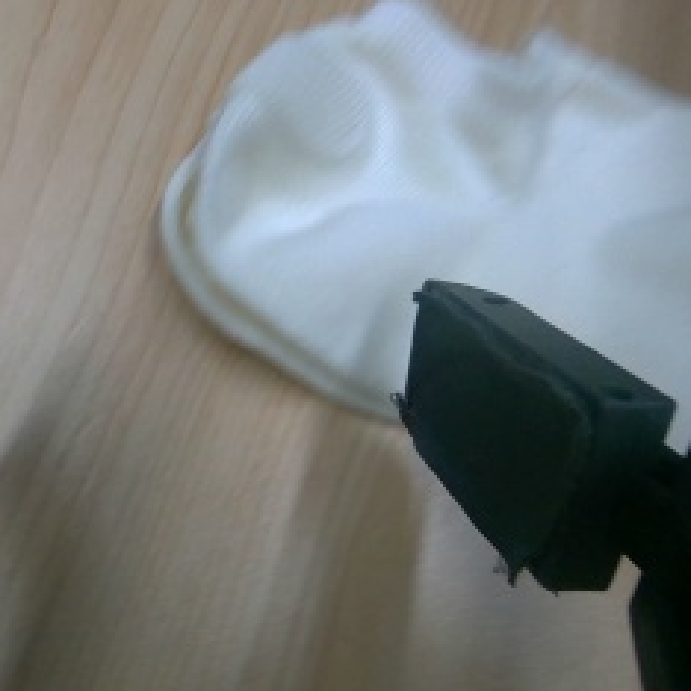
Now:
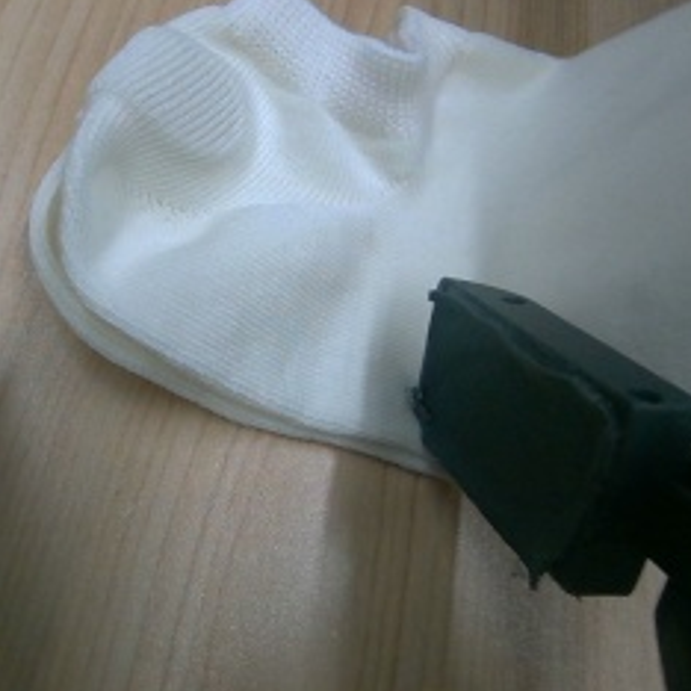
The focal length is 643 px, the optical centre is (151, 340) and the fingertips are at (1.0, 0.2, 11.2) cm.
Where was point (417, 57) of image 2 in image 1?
[537, 80]
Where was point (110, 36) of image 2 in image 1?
[257, 47]
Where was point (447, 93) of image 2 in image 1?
[561, 116]
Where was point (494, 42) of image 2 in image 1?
[613, 78]
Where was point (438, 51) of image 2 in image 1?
[559, 77]
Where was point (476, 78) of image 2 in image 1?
[591, 108]
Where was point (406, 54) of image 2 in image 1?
[525, 77]
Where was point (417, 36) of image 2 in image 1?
[542, 60]
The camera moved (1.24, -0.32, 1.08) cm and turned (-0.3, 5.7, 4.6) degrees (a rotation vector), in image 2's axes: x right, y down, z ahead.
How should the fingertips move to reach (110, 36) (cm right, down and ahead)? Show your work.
In image 1: (257, 47)
Lens distortion: small
Corrected for the turn = (257, 47) rotated by (0.3, -5.7, -4.6) degrees = (169, 41)
Parallax in x = 169 − 110 = 59 px
Pixels from centre = 169 − 151 = 18 px
Depth = (focal length × move right − pixels from centre × move ahead) / parallax = (643 × 1.24 − 18 × 1.08) / 59 = (797.32 − 19.44) / 59 = 777.88 / 59 = 13.2 cm
Right of the camera = (x − centre x) × depth / focal length = (110 − 151) × 13.2 / 643 = -0.8 cm
Down from the camera = (y − centre y) × depth / focal length = (36 − 340) × 13.2 / 643 = -6.2 cm
From the fingertips = (right, down, depth) − fingertips = (-0.8, -6.2, 13.2) − (1.0, 0.2, 11.2) = (-1.8, -6.4, 2.0) cm
Would closing now pinch that exact spot? no
